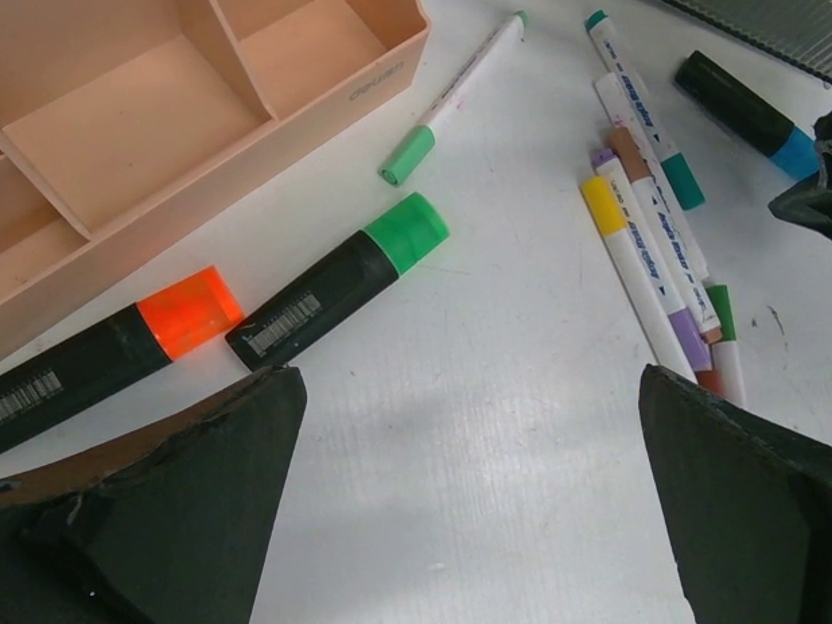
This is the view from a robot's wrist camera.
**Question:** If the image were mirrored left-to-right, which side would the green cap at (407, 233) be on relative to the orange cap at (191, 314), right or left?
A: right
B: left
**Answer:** B

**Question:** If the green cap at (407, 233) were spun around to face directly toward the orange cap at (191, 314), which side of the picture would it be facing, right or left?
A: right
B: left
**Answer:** B

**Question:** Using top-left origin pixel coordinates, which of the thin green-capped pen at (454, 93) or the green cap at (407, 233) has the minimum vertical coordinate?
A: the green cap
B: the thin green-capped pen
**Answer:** B

